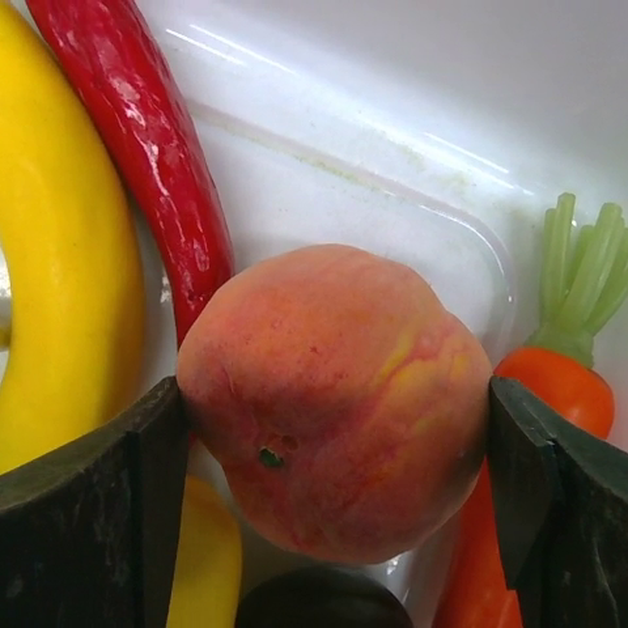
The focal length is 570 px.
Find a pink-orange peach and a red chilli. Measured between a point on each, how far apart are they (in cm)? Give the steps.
Pink-orange peach: pixel (336, 381), depth ≈ 11.1 cm
Red chilli: pixel (152, 144), depth ≈ 15.0 cm
Offset in the image plane ≈ 7.8 cm
Depth offset = 15.0 - 11.1 = 3.9 cm
Distance = √(offset in the image plane² + depth offset²) = √(7.8² + 3.9²) = 8.7 cm
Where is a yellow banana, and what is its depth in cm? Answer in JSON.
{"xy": [49, 237], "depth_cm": 13.8}
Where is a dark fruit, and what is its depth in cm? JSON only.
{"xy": [321, 603], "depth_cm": 15.9}
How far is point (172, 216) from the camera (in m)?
0.154
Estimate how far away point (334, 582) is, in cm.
16.7
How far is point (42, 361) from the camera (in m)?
0.141
